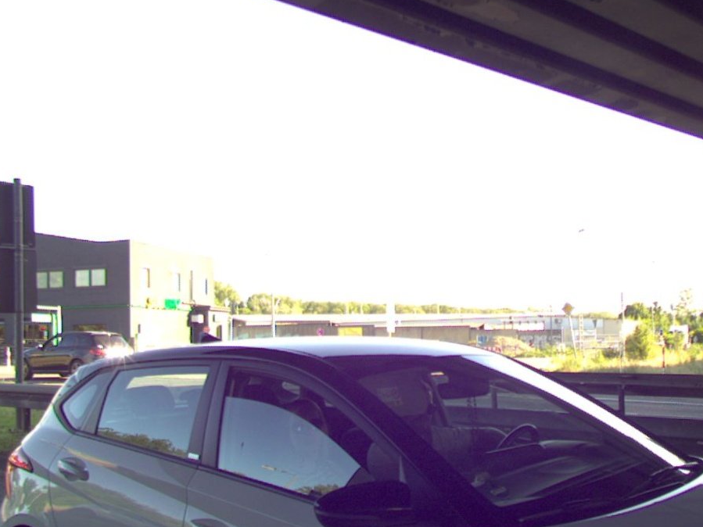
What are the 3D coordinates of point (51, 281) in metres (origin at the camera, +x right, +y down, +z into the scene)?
(-19.06, 1.18, 50.32)

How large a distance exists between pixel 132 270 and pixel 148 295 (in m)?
2.50

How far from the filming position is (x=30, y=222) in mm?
11540

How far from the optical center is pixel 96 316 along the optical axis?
160 feet

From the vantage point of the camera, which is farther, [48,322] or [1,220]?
[48,322]

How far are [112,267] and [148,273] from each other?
253 cm

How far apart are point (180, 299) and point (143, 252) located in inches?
207

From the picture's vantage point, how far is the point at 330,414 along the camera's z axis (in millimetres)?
4167

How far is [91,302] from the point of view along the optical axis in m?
49.0

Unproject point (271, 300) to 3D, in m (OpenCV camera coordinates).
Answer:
(-7.92, 3.74, 78.48)

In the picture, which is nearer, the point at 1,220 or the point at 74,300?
the point at 1,220

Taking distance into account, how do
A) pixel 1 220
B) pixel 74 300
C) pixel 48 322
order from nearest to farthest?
pixel 1 220 < pixel 48 322 < pixel 74 300

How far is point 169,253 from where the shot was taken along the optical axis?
52487 mm

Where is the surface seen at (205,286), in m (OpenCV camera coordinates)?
(-10.62, 1.76, 57.38)

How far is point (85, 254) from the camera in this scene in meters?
49.5

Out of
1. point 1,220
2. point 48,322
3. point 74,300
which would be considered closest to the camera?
point 1,220

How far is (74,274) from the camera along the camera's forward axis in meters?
49.6

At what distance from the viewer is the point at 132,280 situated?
48.6m

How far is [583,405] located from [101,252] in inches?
1925

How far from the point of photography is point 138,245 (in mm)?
49354

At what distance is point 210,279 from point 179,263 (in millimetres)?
4179

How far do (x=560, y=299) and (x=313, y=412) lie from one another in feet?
89.9
